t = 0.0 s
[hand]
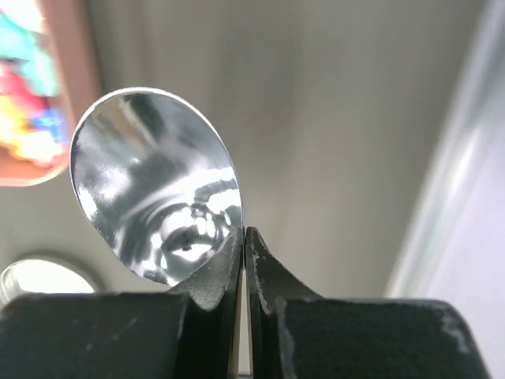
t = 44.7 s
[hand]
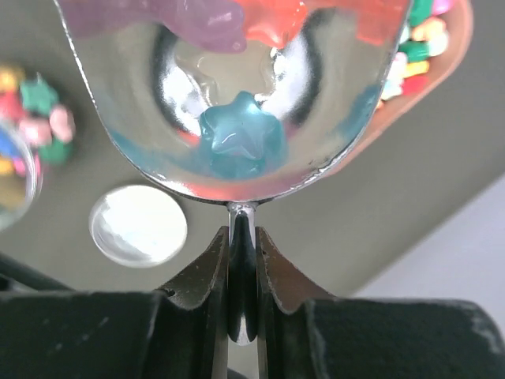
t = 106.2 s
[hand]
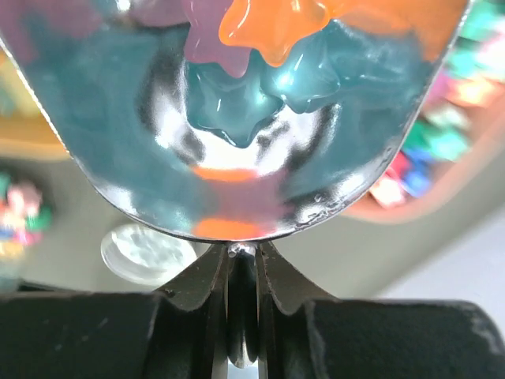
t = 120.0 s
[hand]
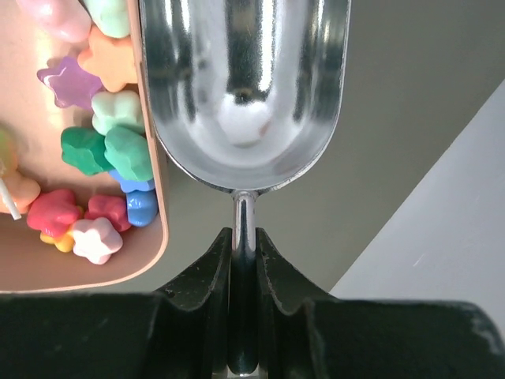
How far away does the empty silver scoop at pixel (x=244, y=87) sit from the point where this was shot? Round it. About 4 inches
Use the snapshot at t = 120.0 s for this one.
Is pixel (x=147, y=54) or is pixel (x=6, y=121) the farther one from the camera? Pixel (x=6, y=121)
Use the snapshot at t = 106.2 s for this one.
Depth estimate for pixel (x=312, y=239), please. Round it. About 12 inches
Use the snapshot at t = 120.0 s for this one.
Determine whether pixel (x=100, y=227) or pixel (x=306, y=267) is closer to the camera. Pixel (x=100, y=227)
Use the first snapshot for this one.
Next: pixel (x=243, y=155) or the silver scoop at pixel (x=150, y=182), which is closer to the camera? The silver scoop at pixel (x=150, y=182)
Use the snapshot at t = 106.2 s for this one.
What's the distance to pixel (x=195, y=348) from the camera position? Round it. About 2 inches
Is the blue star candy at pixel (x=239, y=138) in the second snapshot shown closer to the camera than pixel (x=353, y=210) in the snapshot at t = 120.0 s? Yes
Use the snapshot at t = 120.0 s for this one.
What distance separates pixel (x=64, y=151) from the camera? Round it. About 5 inches
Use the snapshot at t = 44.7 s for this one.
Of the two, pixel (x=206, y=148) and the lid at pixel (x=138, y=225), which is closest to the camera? Pixel (x=206, y=148)
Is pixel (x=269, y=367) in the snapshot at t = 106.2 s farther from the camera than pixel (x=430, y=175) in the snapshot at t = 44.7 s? No
